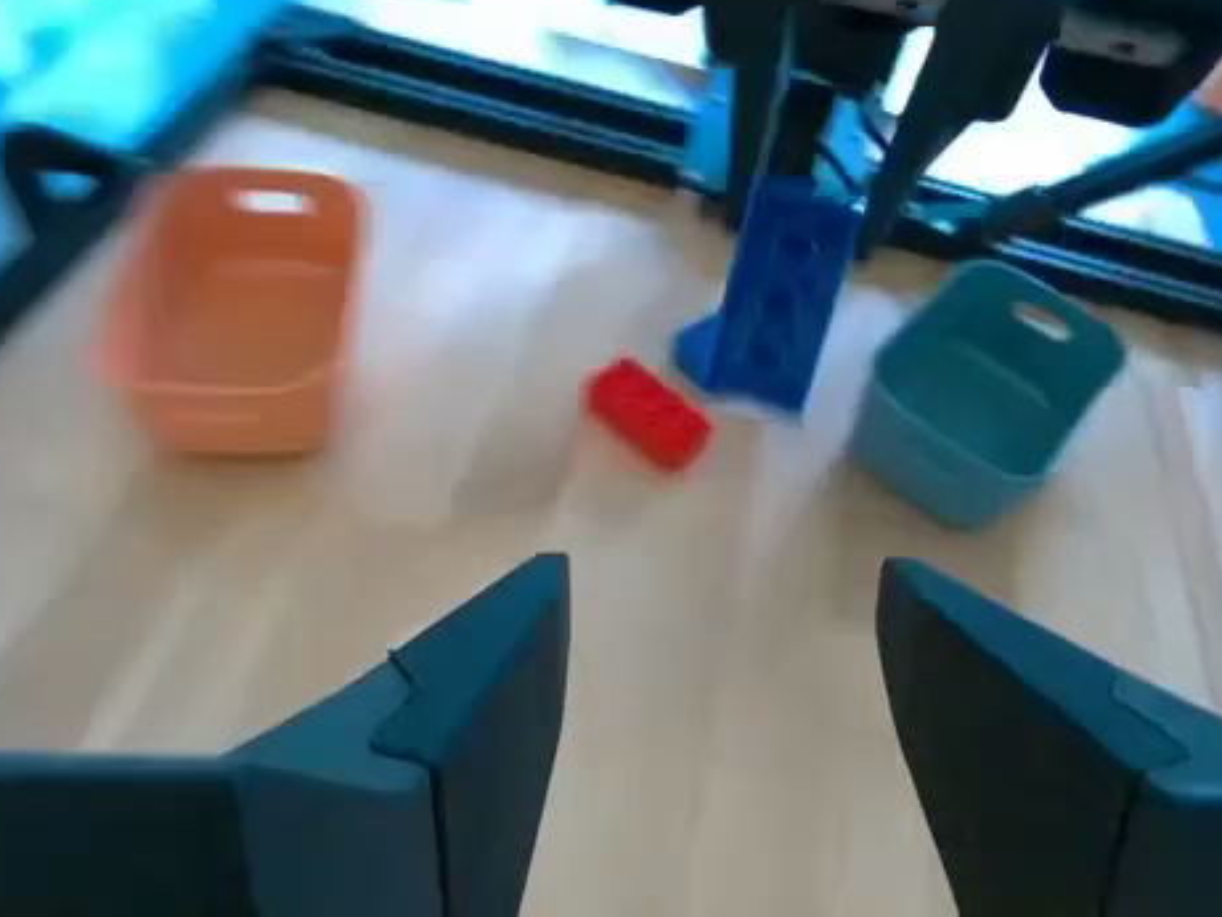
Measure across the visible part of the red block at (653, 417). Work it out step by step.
Physical size ≈ 6.6 cm
Edges: (600, 375), (699, 455)
Size in the image = √((699 - 600)² + (455 - 375)²) = 127 px
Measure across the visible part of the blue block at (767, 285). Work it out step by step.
Physical size ≈ 6.6 cm
Edges: (732, 394), (801, 180)
Size in the image = √((801 - 732)² + (394 - 180)²) = 225 px
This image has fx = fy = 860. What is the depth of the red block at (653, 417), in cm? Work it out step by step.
Depth = focal length × physical size / size in the image = 860 × 6.6 / 127 = 44.7 cm
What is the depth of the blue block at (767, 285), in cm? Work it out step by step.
Depth = focal length × physical size / size in the image = 860 × 6.6 / 225 = 25.2 cm
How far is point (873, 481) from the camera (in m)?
0.465
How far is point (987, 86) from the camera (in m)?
0.240
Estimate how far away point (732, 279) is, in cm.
25.2
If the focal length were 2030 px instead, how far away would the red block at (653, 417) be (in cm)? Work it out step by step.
Depth = focal length × physical size / size in the image = 2030 × 6.6 / 127 = 105.5 cm
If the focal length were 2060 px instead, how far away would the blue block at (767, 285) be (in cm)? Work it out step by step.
Depth = focal length × physical size / size in the image = 2060 × 6.6 / 225 = 60.4 cm
